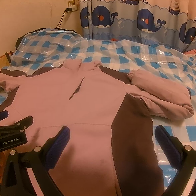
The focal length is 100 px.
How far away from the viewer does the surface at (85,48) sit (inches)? The surface at (85,48) sits about 26.8in away.
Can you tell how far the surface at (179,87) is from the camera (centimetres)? 26.9cm from the camera.
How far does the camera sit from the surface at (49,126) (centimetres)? That's 25.9cm.
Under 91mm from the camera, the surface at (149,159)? no
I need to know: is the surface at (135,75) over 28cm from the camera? yes
